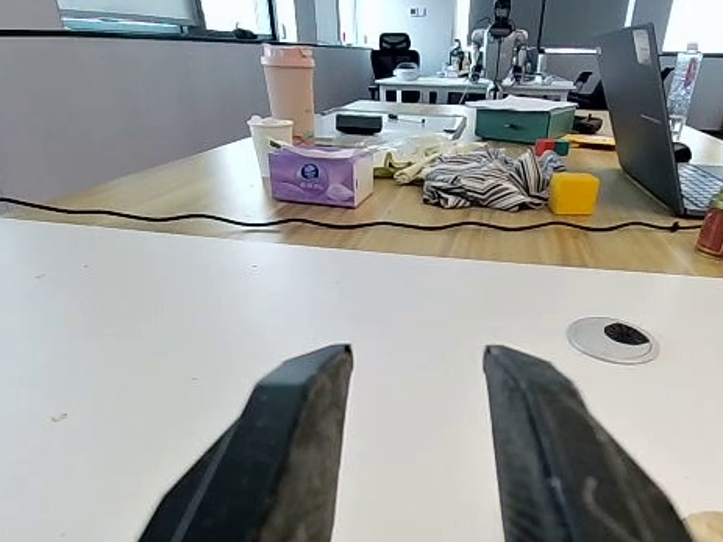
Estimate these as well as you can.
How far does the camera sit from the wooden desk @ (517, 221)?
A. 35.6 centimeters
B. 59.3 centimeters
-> B.
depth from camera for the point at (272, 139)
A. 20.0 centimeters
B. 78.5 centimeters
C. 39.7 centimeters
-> B.
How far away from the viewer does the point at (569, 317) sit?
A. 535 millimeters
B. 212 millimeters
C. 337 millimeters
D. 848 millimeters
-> C.
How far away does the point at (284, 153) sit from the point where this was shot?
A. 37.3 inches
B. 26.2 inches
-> B.
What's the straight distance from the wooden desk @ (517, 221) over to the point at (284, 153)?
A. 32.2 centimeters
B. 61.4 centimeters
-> A.
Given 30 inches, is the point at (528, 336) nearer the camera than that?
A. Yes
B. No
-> A.
